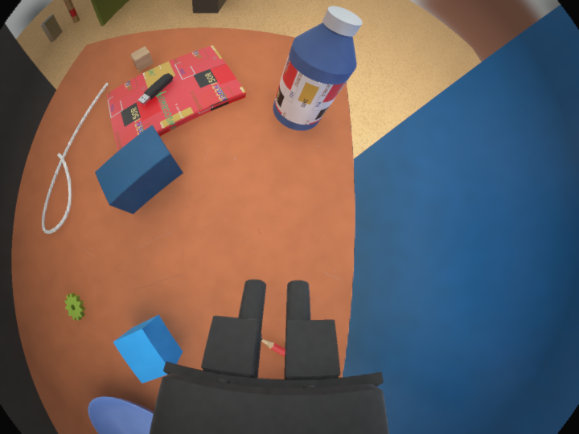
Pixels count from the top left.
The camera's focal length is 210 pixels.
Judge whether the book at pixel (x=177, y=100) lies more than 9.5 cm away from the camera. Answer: Yes.
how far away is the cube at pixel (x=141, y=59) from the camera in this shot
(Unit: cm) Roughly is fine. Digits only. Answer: 19
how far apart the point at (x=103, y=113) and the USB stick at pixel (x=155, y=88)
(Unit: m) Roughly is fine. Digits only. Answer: 0.09
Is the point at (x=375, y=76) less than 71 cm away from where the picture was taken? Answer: No.
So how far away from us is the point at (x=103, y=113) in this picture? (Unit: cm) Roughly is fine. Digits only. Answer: 19
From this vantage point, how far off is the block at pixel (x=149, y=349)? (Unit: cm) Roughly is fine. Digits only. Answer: 14
